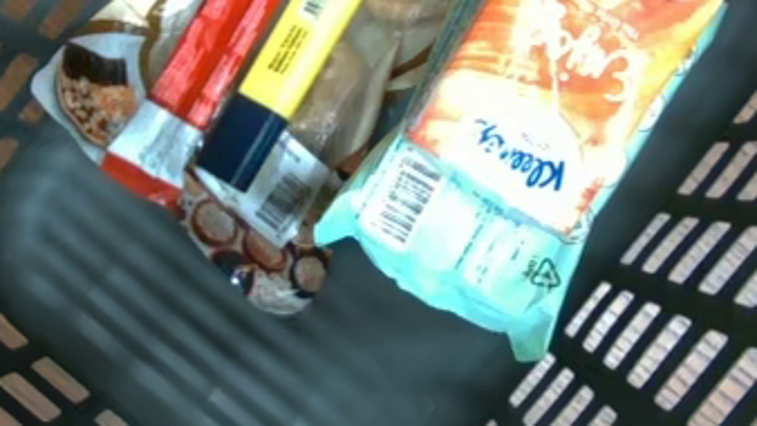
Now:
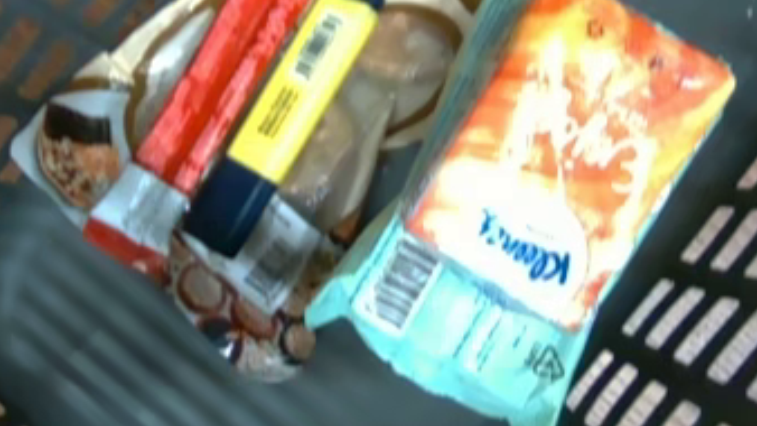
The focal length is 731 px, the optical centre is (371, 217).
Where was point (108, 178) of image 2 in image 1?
[124, 116]
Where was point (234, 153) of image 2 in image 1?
[245, 89]
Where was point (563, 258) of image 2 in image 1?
[558, 166]
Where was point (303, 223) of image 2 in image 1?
[312, 158]
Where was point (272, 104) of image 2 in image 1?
[282, 42]
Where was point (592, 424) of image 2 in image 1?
[590, 346]
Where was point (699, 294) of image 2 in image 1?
[694, 222]
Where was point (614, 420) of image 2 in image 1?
[611, 339]
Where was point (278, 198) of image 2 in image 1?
[288, 133]
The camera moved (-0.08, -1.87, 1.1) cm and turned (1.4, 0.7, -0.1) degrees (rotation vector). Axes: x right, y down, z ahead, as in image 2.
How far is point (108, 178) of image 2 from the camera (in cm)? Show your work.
In image 1: (124, 116)
Lens distortion: small
With the camera's turn undone = (124, 116) rotated by (-1.4, -0.7, 0.1) degrees = (115, 133)
Parallax in y = 133 - 178 = -45 px
Pixels from centre = 133 - 217 = -84 px
Depth = (focal length * move down - pixels from centre * move ahead) / parallax = (731 * (-1.87) - (-84) * 1.1) / (-45) = (-1366.97 - (-92.4)) / (-45) = -1274.57 / (-45) = 28.3 cm
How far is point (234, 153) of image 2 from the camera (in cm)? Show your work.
In image 1: (245, 89)
Lens distortion: small
With the camera's turn undone = (245, 89) rotated by (-1.4, -0.7, 0.1) degrees = (237, 107)
Parallax in y = 107 - 153 = -46 px
Pixels from centre = 107 - 217 = -110 px
Depth = (focal length * move down - pixels from centre * move ahead) / parallax = (731 * (-1.87) - (-110) * 1.1) / (-46) = (-1366.97 - (-121)) / (-46) = -1245.97 / (-46) = 27.1 cm
